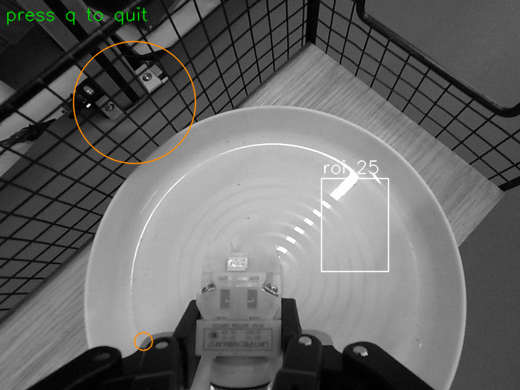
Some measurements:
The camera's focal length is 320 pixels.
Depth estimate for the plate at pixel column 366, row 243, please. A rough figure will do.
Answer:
172mm
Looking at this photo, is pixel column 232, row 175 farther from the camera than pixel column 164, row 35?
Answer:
Nope
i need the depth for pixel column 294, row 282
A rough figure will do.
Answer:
172mm
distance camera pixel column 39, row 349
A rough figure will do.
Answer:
173mm
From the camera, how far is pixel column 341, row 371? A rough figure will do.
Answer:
106mm
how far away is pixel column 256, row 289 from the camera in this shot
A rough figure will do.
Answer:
139mm
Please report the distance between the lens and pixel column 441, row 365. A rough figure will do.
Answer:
140mm
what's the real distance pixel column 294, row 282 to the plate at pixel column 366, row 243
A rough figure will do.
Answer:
44mm
